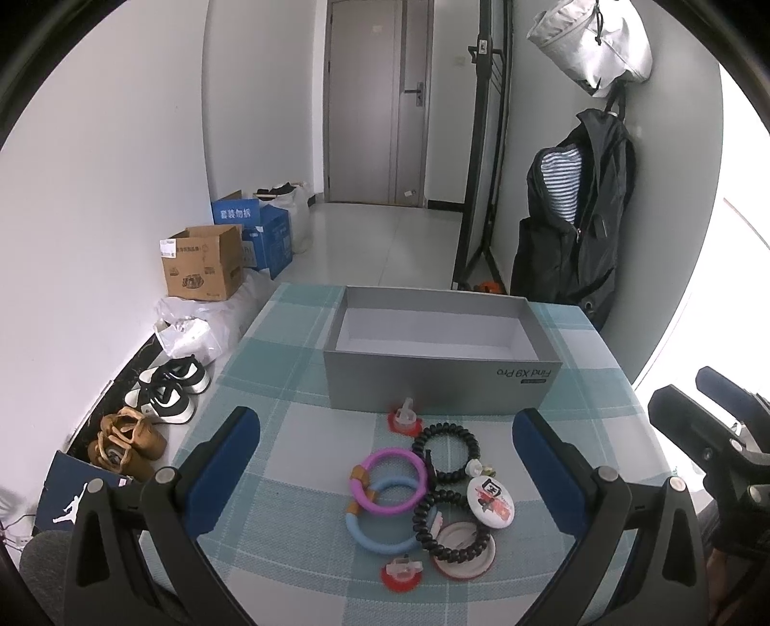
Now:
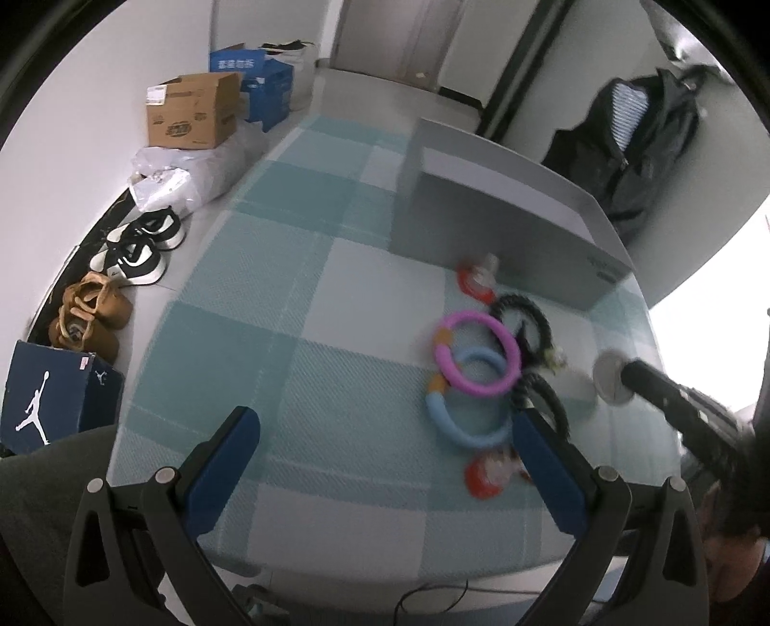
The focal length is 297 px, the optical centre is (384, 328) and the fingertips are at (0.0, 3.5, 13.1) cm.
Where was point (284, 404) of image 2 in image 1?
[248, 519]
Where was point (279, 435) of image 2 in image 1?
[244, 538]
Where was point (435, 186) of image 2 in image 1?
[340, 357]
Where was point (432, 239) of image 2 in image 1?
[360, 394]
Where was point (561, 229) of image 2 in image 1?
[463, 361]
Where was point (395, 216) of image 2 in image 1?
[328, 382]
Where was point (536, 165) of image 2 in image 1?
[460, 293]
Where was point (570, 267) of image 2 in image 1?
[492, 384]
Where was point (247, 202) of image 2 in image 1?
[229, 377]
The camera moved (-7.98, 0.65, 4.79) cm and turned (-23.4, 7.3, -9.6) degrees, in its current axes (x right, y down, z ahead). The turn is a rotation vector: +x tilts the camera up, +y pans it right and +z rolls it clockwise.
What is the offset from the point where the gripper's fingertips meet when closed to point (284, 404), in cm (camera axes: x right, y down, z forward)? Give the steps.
Match in image 1: (248, 519)
Lens distortion: too large to triangulate
Depth by eye ≈ 12.5 cm
Right of the camera ≈ -4.5 cm
Down from the camera ≈ 3.4 cm
From the fingertips = (right, down, depth) - fingertips = (-4.5, 3.4, 12.5) - (0.0, 3.5, 13.1) = (-4.5, -0.1, -0.6) cm
Between the fingers? maybe
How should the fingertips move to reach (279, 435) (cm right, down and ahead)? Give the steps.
Match in image 1: (244, 538)
Lens distortion: too large to triangulate
Depth by eye ≈ 11.7 cm
Right of the camera ≈ -4.6 cm
Down from the camera ≈ 4.6 cm
From the fingertips = (right, down, depth) - fingertips = (-4.6, 4.6, 11.7) - (0.0, 3.5, 13.1) = (-4.6, 1.1, -1.4) cm
Between the fingers? maybe
